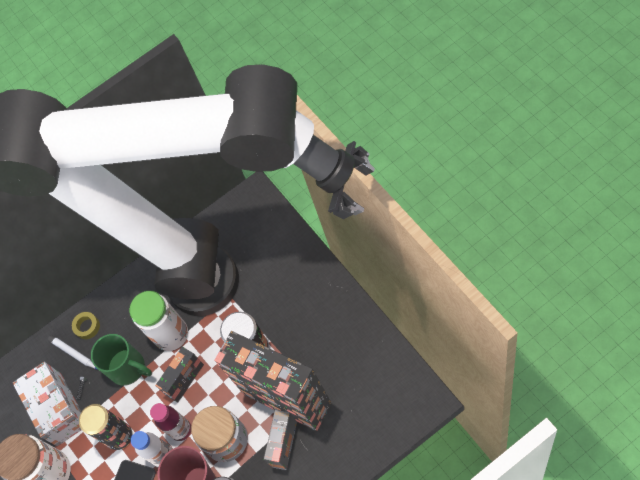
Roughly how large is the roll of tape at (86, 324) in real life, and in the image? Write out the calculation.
Physical span ≈ 4.7 cm
Edges: (76, 334), (94, 317)
Span in pixels = √((94 − 76)² + (334 − 317)²) = 25 px
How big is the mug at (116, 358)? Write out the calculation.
Physical span ≈ 10.6 cm
Edges: (97, 340), (137, 379)
Span in pixels = √((137 − 97)² + (379 − 340)²) = 56 px
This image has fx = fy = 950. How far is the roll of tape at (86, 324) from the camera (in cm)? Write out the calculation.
Distance from the camera = focal length × physical span ÷ span in pixels = 950 × 4.7 ÷ 25 = 178.6 cm
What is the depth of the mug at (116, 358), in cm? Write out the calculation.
Distance from the camera = focal length × physical span ÷ span in pixels = 950 × 10.6 ÷ 56 = 179.8 cm
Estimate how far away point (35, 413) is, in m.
1.714
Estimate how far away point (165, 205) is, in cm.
222.9
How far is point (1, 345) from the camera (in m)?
2.228
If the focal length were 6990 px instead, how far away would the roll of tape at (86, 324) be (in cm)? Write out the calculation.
Distance from the camera = focal length × physical span ÷ span in pixels = 6990 × 4.7 ÷ 25 = 1314.1 cm
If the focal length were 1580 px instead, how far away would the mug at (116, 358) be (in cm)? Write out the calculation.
Distance from the camera = focal length × physical span ÷ span in pixels = 1580 × 10.6 ÷ 56 = 299.1 cm
